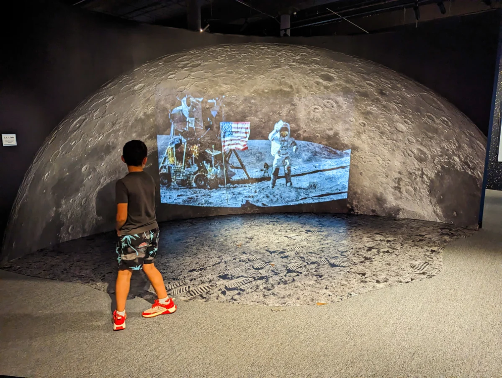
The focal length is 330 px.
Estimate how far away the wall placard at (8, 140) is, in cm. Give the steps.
Opposite edges: (2, 140), (16, 140)
True size ≈ 17.5 cm
Size in pixels = 16 - 2 = 14 px
Distance = focal length * true size / size in pixels = 330 * 17.5 / 14 = 412.5 cm
